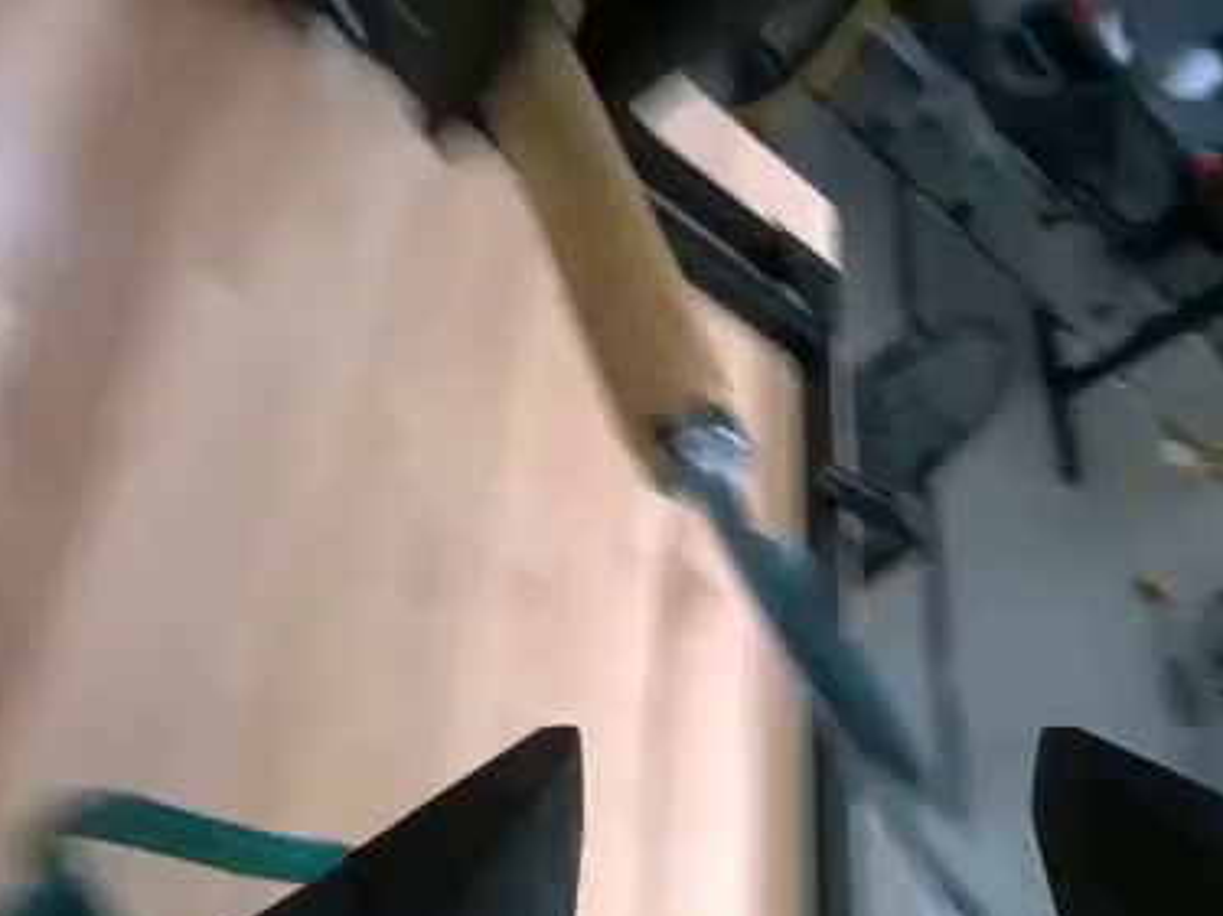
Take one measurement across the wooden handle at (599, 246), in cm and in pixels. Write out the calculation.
True size ≈ 1.6 cm
Opposite edges: (558, 265), (656, 222)
Size in the image = √((656 - 558)² + (265 - 222)²) = 107 px
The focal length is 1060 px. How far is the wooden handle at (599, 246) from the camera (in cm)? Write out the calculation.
Distance from the camera = focal length · true size / size in the image = 1060 · 1.6 / 107 = 15.9 cm
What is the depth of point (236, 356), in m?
0.39
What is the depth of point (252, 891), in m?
0.32
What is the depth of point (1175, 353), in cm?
442.8
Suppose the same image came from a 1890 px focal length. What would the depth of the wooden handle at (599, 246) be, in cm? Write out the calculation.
Distance from the camera = focal length · true size / size in the image = 1890 · 1.6 / 107 = 28.3 cm
